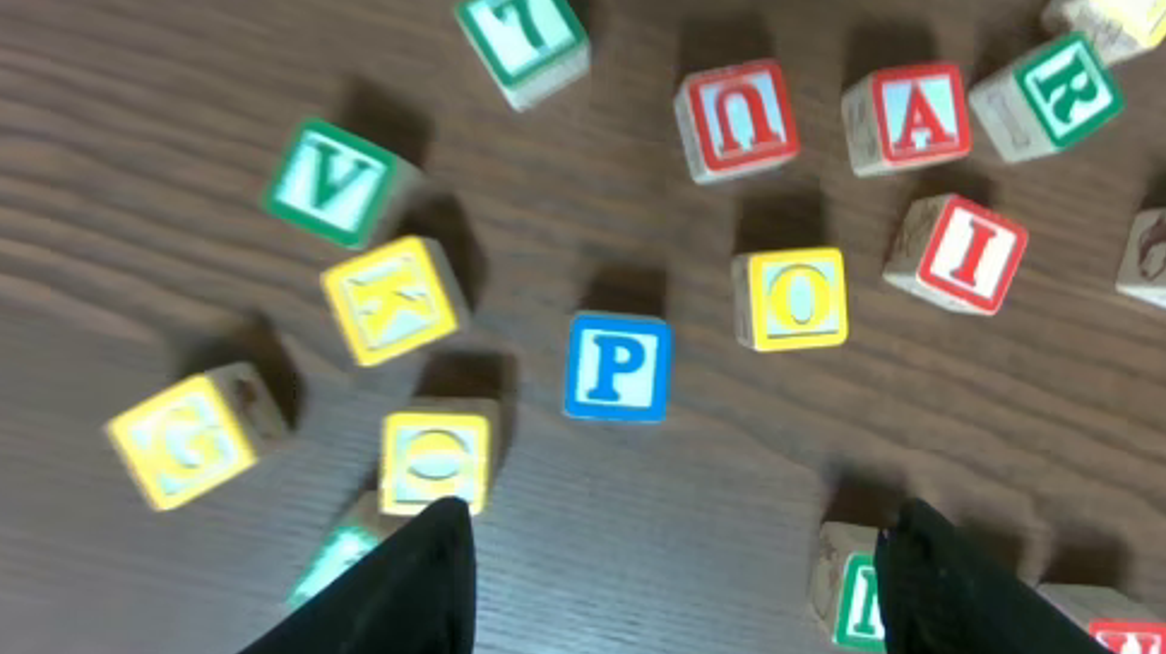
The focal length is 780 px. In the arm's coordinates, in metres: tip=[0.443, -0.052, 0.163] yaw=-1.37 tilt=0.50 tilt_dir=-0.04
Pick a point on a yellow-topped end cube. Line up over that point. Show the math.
Yellow-topped end cube: pixel (438, 438)
Spot straight below the gripper: (606, 395)
Error right in the image ≈ -0.048 m
Error up in the image ≈ -0.013 m
Image right, in the arm's axes = (cos(yaw), sin(yaw)) = (cos(-1.37), sin(-1.37)) = (0.199, -0.980)
Image up, in the arm's axes = (-sin(yaw), cos(yaw)) = (0.980, 0.199)
Move = error right × image right + error up × image up = -0.048 × (0.199, -0.980) + (-0.013) × (0.980, 0.199) = (-0.022, 0.044) m
Goal = tip + move = (0.443, -0.052) + (-0.022, 0.044) = (0.421, -0.008) m
Distance to move = √((-0.022)² + 0.044²) = 0.049 m
Lined up before moving (within 0.02 m)? 0.049 ≥ 0.02, so no
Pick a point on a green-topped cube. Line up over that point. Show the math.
Green-topped cube: pixel (518, 22)
Spot straight below the gripper: (606, 395)
Error right in the image ≈ -0.028 m
Error up in the image ≈ 0.110 m
Image right, in the arm's axes = (cos(yaw), sin(yaw)) = (cos(-1.37), sin(-1.37)) = (0.199, -0.980)
Image up, in the arm's axes = (-sin(yaw), cos(yaw)) = (0.980, 0.199)
Move = error right × image right + error up × image up = -0.028 × (0.199, -0.980) + 0.110 × (0.980, 0.199) = (0.102, 0.049) m
Goal = tip + move = (0.443, -0.052) + (0.102, 0.049) = (0.545, -0.003) m
Distance to move = √(0.102² + 0.049²) = 0.113 m
Lined up before moving (within 0.02 m)? 0.113 ≥ 0.02, so no
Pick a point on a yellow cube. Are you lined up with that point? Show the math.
Yellow cube: pixel (395, 299)
Spot straight below the gripper: (606, 395)
Error right in the image ≈ -0.062 m
Error up in the image ≈ 0.028 m
Image right, in the arm's axes = (cos(yaw), sin(yaw)) = (cos(-1.37), sin(-1.37)) = (0.199, -0.980)
Image up, in the arm's axes = (-sin(yaw), cos(yaw)) = (0.980, 0.199)
Move = error right × image right + error up × image up = -0.062 × (0.199, -0.980) + 0.028 × (0.980, 0.199) = (0.015, 0.066) m
Goal = tip + move = (0.443, -0.052) + (0.015, 0.066) = (0.458, 0.014) m
Distance to move = √(0.015² + 0.066²) = 0.068 m
Lined up (within 0.02 m)? 0.068 ≥ 0.02, so no
